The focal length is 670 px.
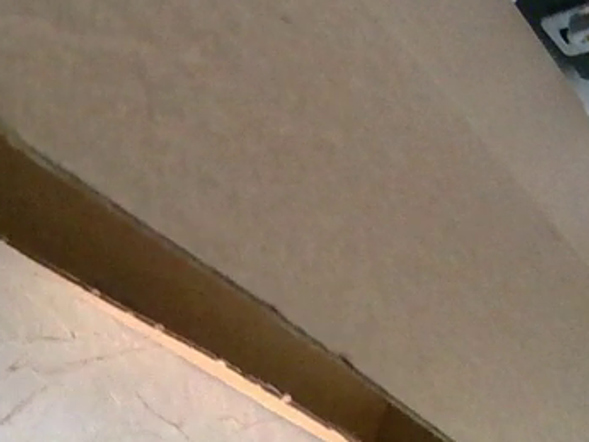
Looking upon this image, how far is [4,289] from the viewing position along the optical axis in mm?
147

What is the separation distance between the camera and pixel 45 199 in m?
0.151

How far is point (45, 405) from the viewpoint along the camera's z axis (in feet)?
0.495

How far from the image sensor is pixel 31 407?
148mm

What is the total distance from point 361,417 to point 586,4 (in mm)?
190

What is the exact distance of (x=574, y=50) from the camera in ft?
1.013

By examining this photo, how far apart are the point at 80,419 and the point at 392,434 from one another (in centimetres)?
10.0

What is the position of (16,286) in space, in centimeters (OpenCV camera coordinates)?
(-6.5, 1.5, 14.9)

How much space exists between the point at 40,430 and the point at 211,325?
0.053m

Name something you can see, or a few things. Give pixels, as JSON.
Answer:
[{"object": "box", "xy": [266, 109]}]

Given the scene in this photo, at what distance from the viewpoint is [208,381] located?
18.4 centimetres

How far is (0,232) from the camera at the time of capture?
0.148 meters

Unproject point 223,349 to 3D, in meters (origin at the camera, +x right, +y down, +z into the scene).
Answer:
(-0.019, 0.035, 0.182)

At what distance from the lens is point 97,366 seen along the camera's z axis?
0.161 meters
